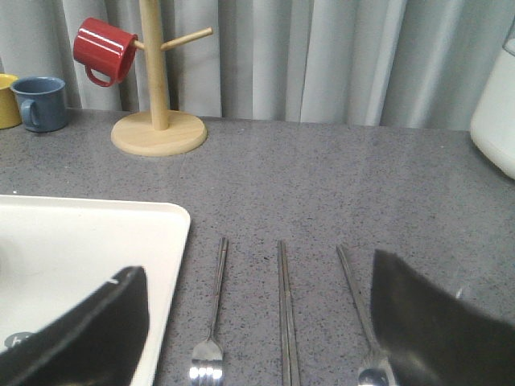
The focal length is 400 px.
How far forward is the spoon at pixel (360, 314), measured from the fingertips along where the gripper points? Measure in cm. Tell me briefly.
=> Roughly 21cm ahead of the tips.
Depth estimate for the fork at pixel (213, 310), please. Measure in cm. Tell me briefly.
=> The camera is 36cm from the fork at pixel (213, 310).
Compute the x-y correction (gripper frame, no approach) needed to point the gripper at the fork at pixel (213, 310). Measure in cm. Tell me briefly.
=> You'd move 4cm to the left and 17cm down.
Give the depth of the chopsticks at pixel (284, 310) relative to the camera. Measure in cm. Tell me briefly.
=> Around 37cm.
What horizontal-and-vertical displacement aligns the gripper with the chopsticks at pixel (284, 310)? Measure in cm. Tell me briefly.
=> 2cm to the right and 17cm down.
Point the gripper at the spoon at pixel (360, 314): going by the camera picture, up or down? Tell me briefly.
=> Should be down.
